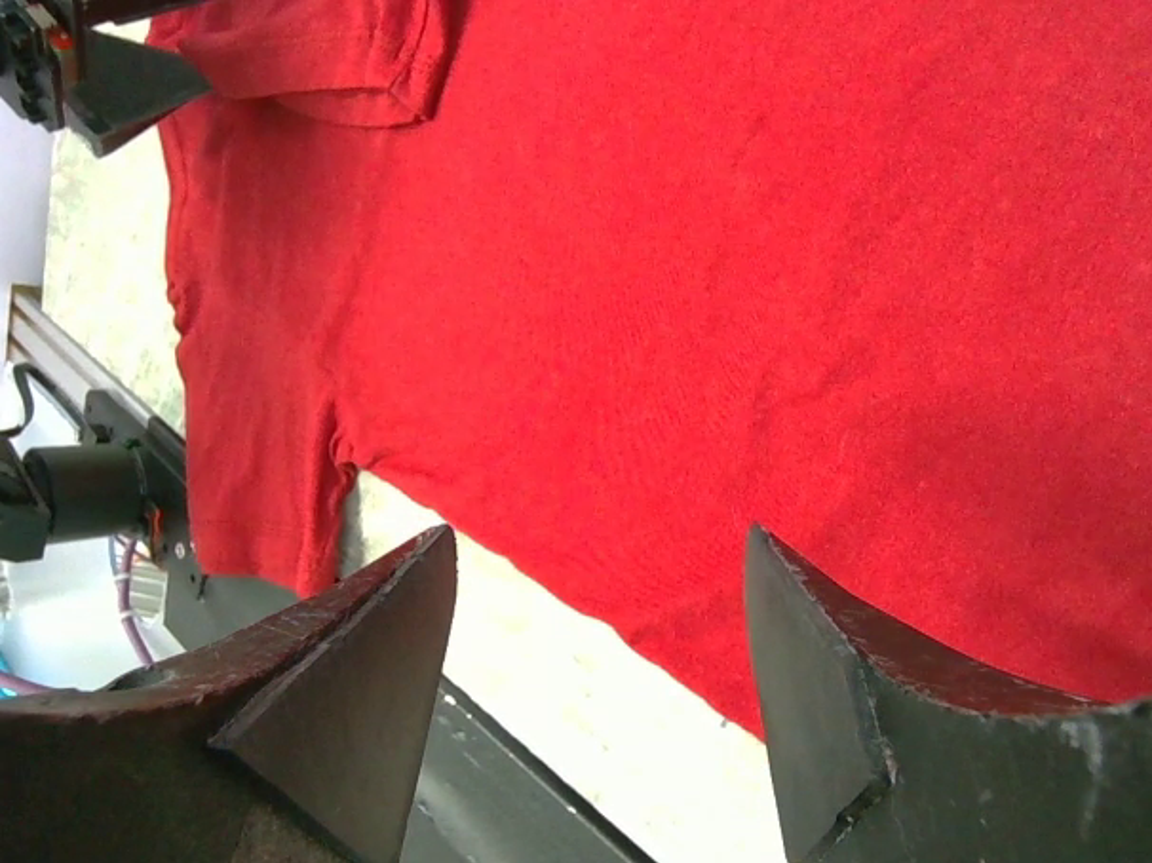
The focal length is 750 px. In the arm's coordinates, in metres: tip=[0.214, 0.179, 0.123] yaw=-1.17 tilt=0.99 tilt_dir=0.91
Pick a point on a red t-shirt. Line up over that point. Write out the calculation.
Red t-shirt: pixel (761, 249)
Spot straight below the gripper: (817, 494)
Offset right in the image ~ -0.020 m
Offset up in the image ~ 0.078 m
Image right, in the arm's axes = (cos(yaw), sin(yaw)) = (cos(-1.17), sin(-1.17)) = (0.390, -0.921)
Image up, in the arm's axes = (-sin(yaw), cos(yaw)) = (0.921, 0.390)
Move = offset right * image right + offset up * image up = -0.020 * (0.390, -0.921) + 0.078 * (0.921, 0.390) = (0.064, 0.049) m
Goal = tip + move = (0.214, 0.179) + (0.064, 0.049) = (0.278, 0.228) m
Length of the move = sqrt(0.064**2 + 0.049**2) = 0.081 m
Lined up before the move (within 0.02 m)? 0.081 >= 0.02, so no
